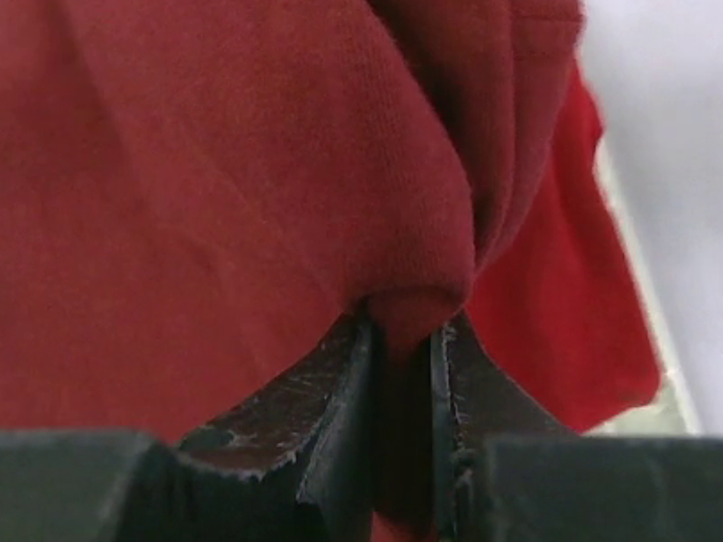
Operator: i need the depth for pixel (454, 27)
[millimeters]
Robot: 127 mm.
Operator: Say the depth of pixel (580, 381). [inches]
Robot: 11.6 in.
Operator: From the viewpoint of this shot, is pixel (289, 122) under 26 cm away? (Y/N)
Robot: Y.
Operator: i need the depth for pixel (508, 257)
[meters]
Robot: 0.277 m.
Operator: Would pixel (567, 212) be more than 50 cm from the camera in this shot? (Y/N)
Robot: N.
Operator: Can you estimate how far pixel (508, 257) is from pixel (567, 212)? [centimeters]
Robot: 3.3 cm.
